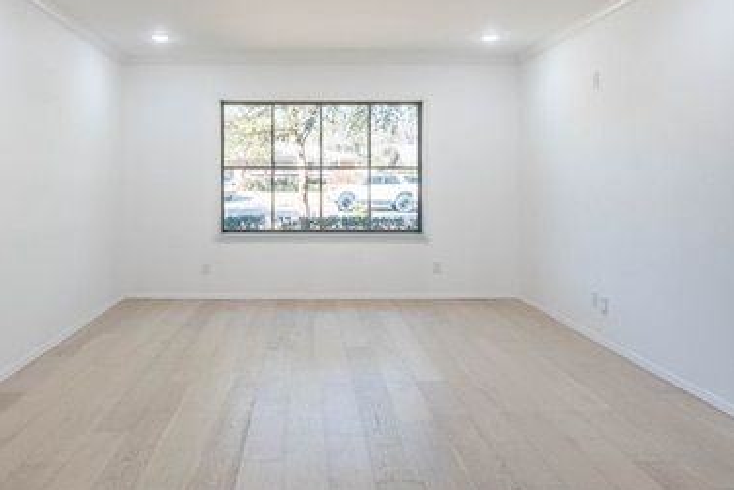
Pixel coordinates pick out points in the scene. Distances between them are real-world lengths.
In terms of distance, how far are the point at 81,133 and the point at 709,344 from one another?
462 cm

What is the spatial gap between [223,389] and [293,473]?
109 centimetres

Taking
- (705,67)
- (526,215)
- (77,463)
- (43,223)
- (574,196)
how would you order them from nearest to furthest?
(77,463) < (705,67) < (43,223) < (574,196) < (526,215)

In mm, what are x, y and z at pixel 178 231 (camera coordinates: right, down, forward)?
(-1931, -145, 5910)

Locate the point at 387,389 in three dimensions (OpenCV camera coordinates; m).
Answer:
(0.10, 0.83, 3.64)

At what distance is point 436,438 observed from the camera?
299cm

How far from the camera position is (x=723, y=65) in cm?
326

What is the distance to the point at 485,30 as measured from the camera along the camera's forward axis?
499cm

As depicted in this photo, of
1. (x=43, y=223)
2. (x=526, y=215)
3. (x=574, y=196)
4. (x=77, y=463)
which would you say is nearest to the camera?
(x=77, y=463)

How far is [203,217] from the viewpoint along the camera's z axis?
592cm

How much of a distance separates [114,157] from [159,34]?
1390 mm

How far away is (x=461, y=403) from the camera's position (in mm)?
3461

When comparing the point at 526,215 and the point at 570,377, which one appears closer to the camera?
the point at 570,377

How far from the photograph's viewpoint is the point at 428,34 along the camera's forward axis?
200 inches

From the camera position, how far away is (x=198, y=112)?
5.82 metres

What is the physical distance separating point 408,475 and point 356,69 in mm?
4322

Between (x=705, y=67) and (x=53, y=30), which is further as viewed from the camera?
(x=53, y=30)

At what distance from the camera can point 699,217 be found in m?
3.54

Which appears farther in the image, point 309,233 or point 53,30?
point 309,233

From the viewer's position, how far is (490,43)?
554 cm

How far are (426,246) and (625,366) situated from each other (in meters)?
2.39

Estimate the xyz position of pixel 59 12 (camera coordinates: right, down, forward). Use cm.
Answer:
(-227, -171, 402)

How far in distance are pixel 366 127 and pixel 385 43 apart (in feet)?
3.17
